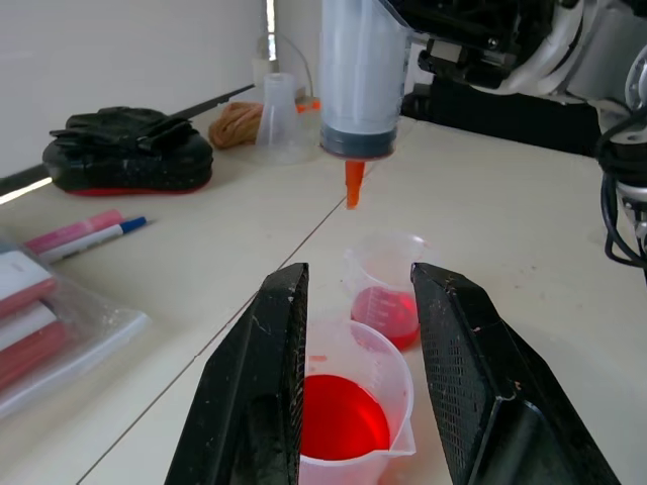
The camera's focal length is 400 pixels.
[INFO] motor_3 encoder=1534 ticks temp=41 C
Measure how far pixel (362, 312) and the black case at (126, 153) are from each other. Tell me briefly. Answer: Estimated: 37.4 cm.
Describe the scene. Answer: Two black gripper fingers reach over a pale tabletop toward clear plastic cups holding red and pink liquid. Above them hangs a large translucent syringe-like cylinder with an orange tip. A black case, two pens, a clear plastic bag and some coiled cord sit around the table.
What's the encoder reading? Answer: 1534 ticks
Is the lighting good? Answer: Yes, the scene is evenly and brightly lit, though the image looks slightly soft.
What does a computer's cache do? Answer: It keeps frequently used data close at hand so it can be accessed faster.
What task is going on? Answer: The robot seems to be handling or pouring cups of coloured liquid.
